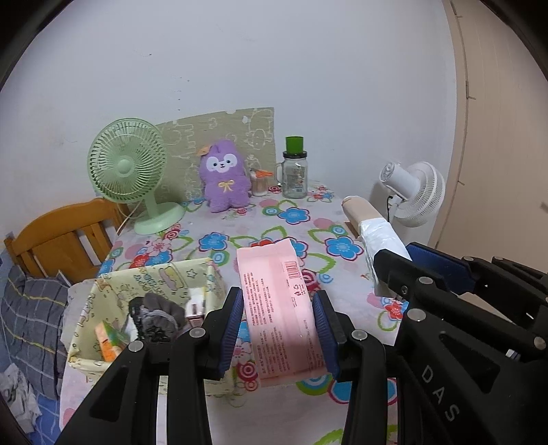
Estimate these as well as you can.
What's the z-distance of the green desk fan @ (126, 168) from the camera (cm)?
37.2 cm
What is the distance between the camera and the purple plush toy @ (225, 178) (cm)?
57.1 cm
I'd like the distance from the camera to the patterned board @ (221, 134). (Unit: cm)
60.7 cm
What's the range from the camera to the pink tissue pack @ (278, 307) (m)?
0.116 m
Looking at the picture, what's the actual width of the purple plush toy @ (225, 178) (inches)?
5.3 in
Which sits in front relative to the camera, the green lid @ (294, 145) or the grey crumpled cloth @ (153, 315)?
the grey crumpled cloth
